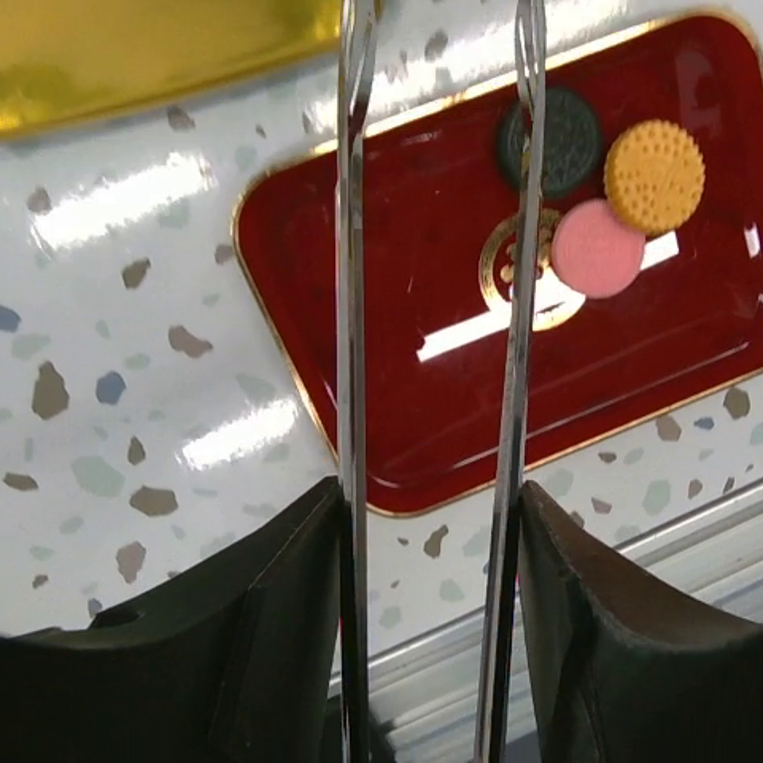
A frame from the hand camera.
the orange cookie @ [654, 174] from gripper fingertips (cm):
19.4
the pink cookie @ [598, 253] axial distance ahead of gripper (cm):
15.5
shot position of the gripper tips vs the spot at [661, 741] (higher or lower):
higher
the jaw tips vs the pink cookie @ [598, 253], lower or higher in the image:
lower
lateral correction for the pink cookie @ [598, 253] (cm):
right: 7.1
